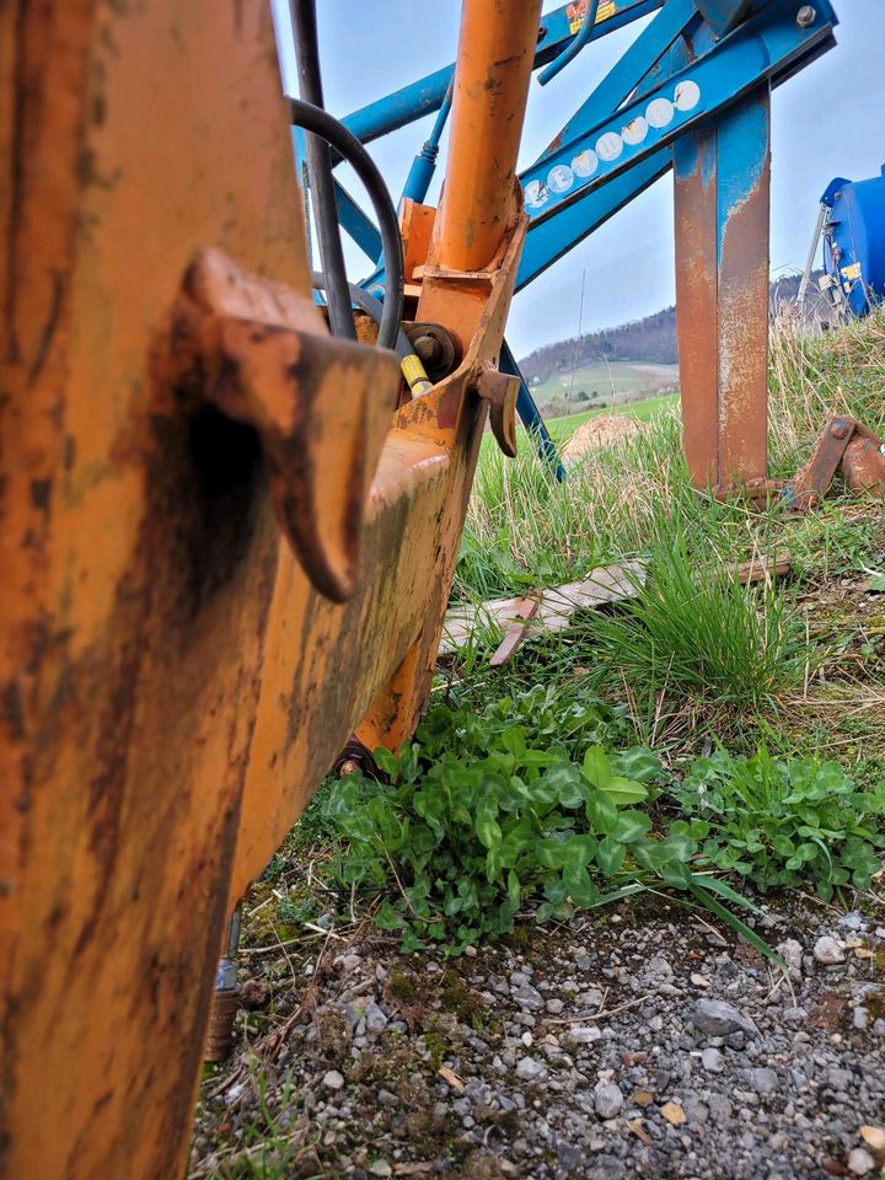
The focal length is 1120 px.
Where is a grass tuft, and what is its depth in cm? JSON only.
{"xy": [700, 643], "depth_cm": 157.1}
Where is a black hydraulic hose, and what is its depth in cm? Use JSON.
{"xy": [379, 204], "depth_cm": 116.0}
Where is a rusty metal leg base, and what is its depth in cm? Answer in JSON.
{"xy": [725, 295], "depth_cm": 236.5}
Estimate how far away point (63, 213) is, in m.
0.534
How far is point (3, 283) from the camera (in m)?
0.535
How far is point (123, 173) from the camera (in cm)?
54.6
